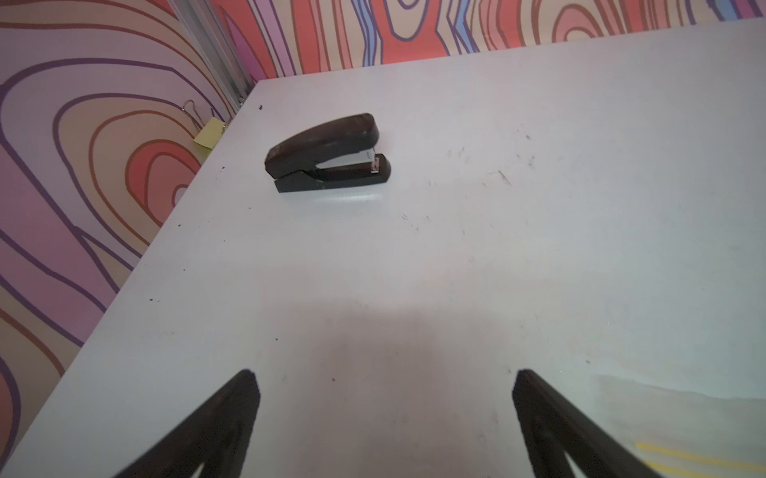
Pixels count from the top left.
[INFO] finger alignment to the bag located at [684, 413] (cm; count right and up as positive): [13.7, -3.5]
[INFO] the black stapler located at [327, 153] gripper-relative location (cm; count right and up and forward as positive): [-4.4, 4.6, 15.3]
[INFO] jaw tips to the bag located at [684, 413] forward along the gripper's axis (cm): 1.2
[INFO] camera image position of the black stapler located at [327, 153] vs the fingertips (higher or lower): higher
